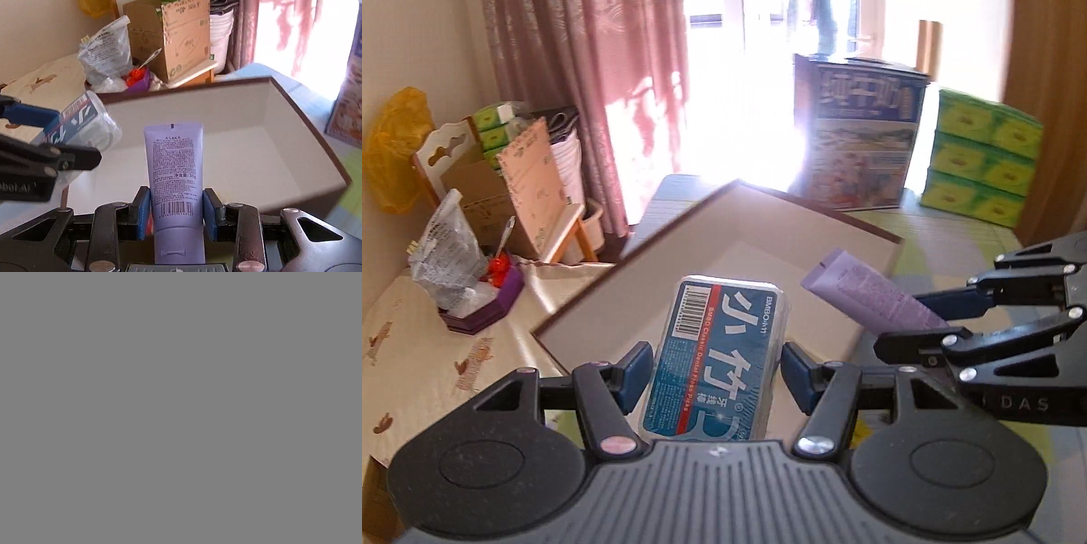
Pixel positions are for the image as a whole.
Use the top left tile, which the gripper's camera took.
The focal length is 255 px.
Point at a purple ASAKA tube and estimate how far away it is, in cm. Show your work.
Pixel: (175, 166)
Endpoints: (151, 194), (202, 193)
Span in the image = sqrt((202 - 151)^2 + (194 - 193)^2) = 51 px
True span ≈ 2.7 cm
Depth = focal length * true span / span in the image = 255 * 2.7 / 51 = 13.5 cm
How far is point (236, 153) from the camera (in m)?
0.452
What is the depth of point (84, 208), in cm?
32.8
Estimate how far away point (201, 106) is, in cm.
44.3
